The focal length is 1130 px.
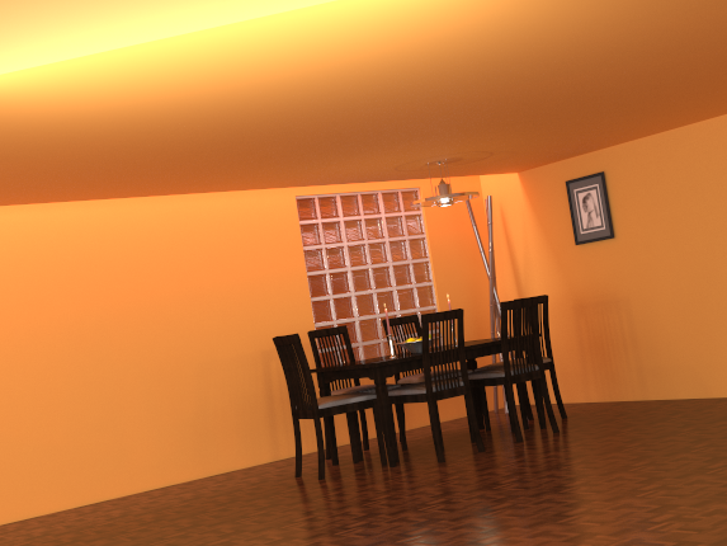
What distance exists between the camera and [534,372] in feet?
21.4

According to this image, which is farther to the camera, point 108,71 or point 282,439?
point 282,439

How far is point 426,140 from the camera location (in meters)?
5.99

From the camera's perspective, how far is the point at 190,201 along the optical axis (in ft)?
23.6

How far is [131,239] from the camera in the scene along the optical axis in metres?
6.95

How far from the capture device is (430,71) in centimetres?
426

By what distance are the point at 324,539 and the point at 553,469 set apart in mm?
1324

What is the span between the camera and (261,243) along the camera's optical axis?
24.5 feet

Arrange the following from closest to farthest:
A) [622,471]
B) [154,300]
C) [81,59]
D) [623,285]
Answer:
1. [81,59]
2. [622,471]
3. [154,300]
4. [623,285]

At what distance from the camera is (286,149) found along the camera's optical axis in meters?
5.60

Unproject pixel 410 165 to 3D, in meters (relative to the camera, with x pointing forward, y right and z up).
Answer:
(6.94, 0.29, 0.66)

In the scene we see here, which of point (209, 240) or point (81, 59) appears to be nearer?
point (81, 59)

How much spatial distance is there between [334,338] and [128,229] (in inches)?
63.9

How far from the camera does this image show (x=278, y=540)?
14.9 feet

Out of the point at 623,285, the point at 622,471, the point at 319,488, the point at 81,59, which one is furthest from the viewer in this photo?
the point at 623,285

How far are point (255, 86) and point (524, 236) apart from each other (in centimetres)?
449

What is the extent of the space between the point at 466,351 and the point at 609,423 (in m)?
0.95

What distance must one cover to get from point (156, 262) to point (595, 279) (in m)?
2.97

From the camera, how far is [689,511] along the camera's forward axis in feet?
12.7

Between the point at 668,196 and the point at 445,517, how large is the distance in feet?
11.4

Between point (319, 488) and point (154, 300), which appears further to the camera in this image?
point (154, 300)

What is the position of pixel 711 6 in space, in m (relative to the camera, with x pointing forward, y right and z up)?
(3.86, 1.21, 0.92)

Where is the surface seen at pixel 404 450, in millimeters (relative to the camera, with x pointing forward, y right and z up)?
(6818, 247, -1072)
